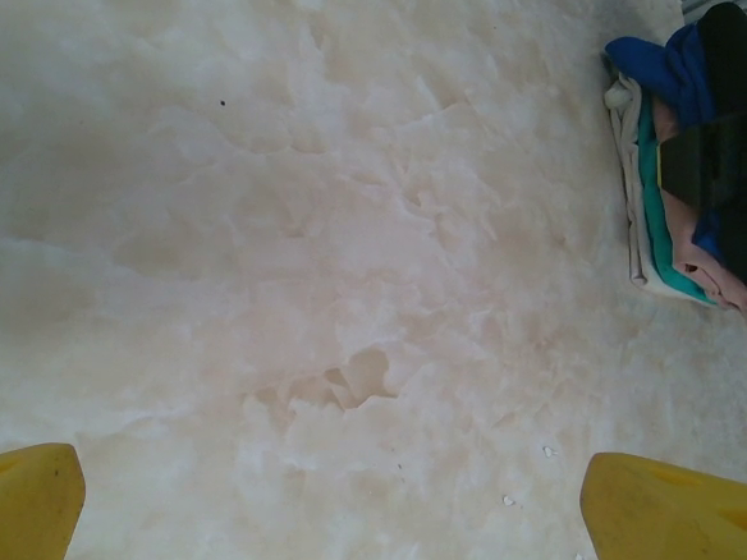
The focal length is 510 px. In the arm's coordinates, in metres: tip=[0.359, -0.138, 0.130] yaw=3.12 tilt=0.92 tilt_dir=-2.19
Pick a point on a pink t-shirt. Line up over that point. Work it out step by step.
Pink t-shirt: at (686, 246)
Where the gripper would land: (145, 447)
Error right in the picture ≈ 0.383 m
Error up in the picture ≈ 0.145 m
Picture right, in the arm's axes = (cos(yaw), sin(yaw)) = (cos(3.12), sin(3.12)) = (-1.000, 0.022)
Picture up, in the arm's axes = (-sin(yaw), cos(yaw)) = (-0.022, -1.000)
Move = error right · picture right + error up · picture up = 0.383 · (-1.000, 0.022) + 0.145 · (-0.022, -1.000) = (-0.386, -0.137) m
Goal = tip + move = (0.359, -0.138) + (-0.386, -0.137) = (-0.027, -0.275) m
Length of the move = √((-0.386)² + (-0.137)²) = 0.410 m
Lined up already (within 0.02 m)? 0.410 ≥ 0.02, so no
